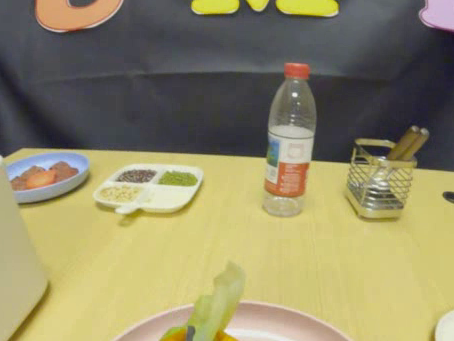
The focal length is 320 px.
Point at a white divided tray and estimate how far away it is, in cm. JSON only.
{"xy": [161, 199], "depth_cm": 47.7}
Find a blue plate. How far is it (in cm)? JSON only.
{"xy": [28, 196], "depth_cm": 46.3}
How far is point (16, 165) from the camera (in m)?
0.581
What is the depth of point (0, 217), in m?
0.216
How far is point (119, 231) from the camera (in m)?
0.417
